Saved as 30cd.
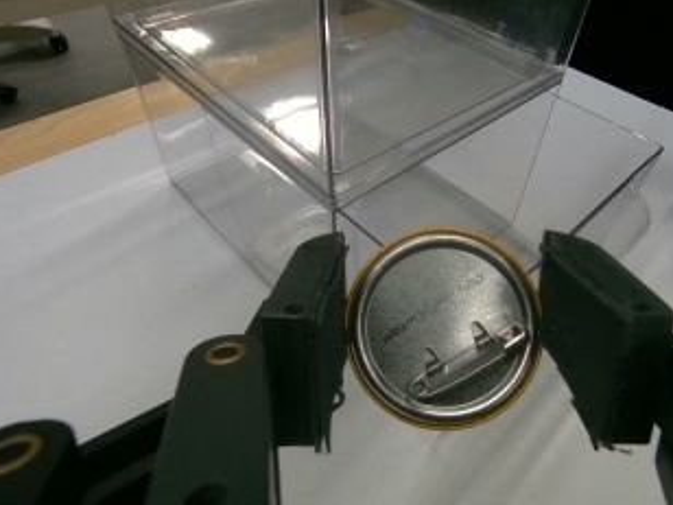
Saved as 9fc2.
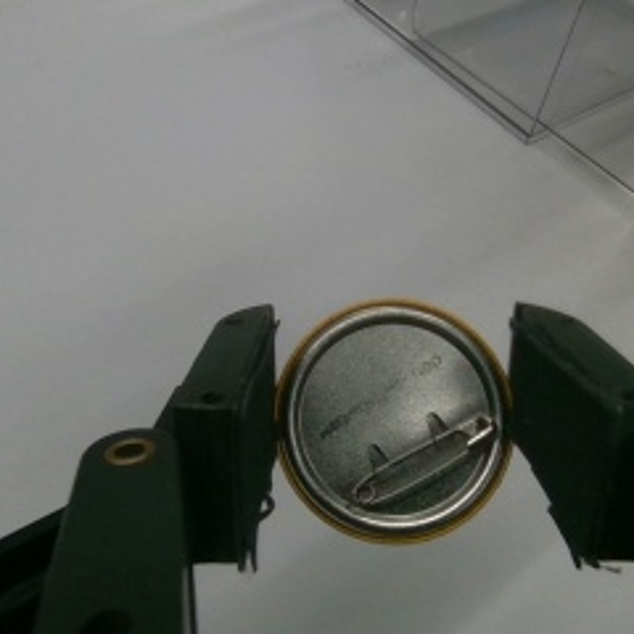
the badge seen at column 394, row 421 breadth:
1.5 inches
